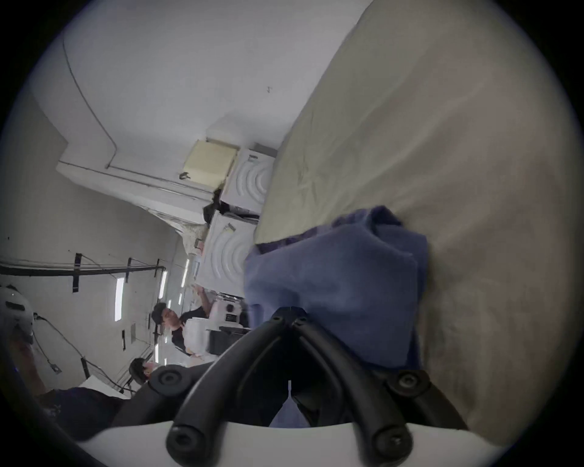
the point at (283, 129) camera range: 124.7 cm
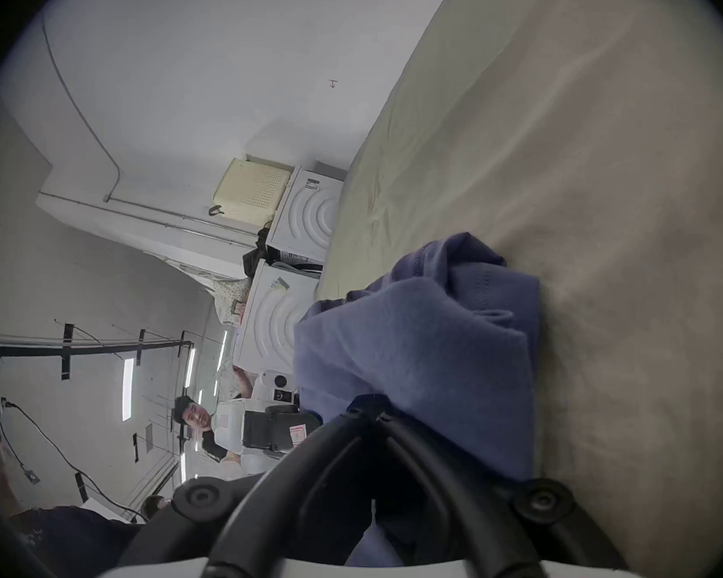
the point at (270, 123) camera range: 119.4 cm
